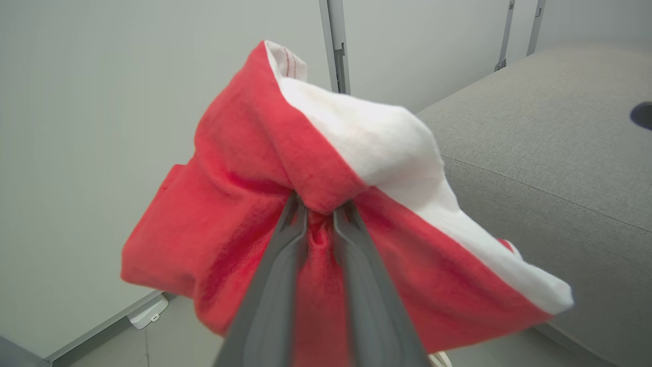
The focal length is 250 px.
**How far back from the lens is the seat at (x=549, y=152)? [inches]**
14.8

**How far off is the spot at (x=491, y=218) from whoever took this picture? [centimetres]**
40.0

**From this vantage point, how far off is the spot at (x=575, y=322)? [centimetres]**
34.6

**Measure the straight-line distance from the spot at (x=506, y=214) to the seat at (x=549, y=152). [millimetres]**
118

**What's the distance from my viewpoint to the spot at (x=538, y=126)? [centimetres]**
42.9

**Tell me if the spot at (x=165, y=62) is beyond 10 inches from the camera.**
yes

